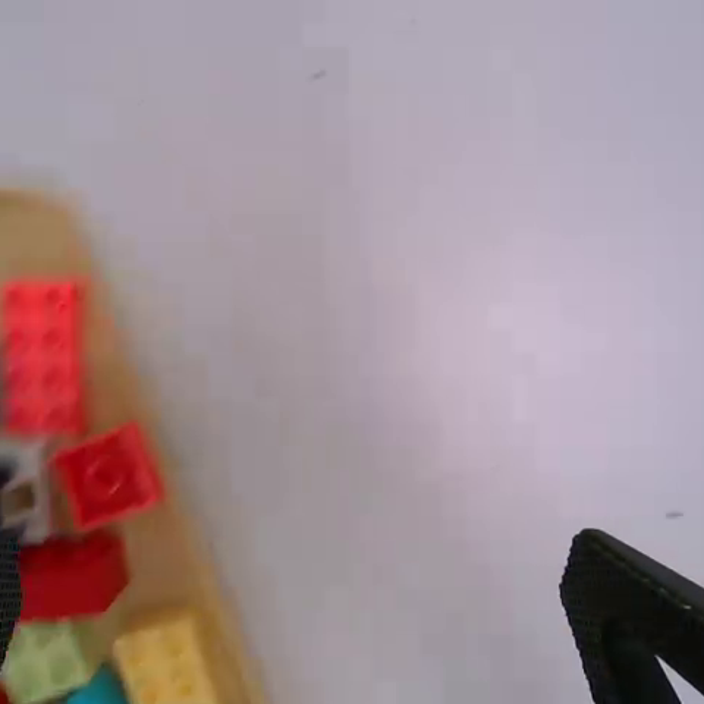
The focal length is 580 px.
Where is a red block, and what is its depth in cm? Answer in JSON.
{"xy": [43, 355], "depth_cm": 22.9}
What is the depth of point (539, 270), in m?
0.23
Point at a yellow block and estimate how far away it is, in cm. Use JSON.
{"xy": [165, 663], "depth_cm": 22.1}
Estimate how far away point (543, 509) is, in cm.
23.4
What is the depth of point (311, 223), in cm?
23.6
